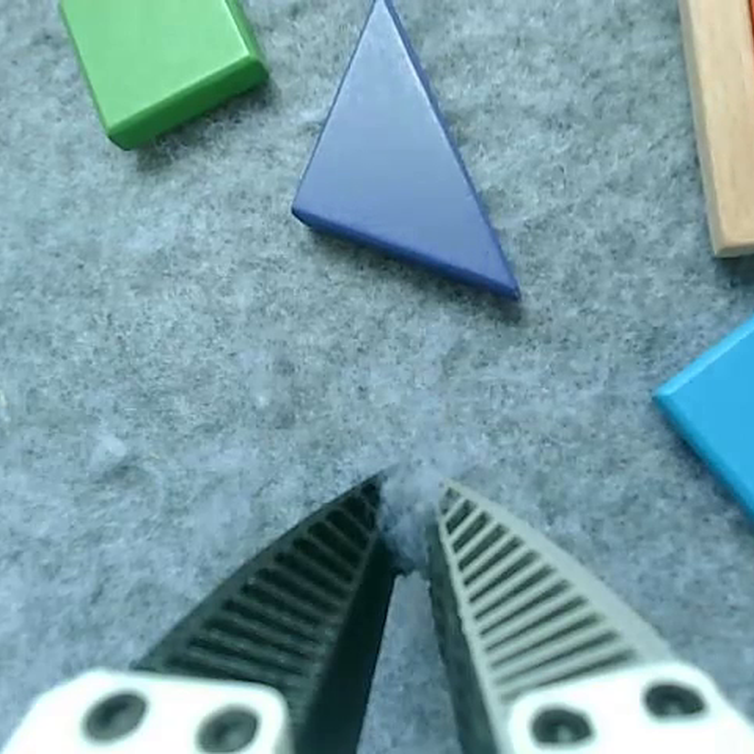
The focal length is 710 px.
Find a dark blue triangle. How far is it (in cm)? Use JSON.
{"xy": [393, 165], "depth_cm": 13.2}
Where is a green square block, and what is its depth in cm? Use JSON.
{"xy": [164, 65], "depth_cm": 14.1}
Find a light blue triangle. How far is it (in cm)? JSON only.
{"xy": [753, 401], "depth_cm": 11.7}
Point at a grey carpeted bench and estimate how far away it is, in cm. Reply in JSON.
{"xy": [126, 362], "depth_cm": 14.6}
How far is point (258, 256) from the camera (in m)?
0.144
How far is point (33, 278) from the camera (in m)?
0.152
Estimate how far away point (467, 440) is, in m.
0.133
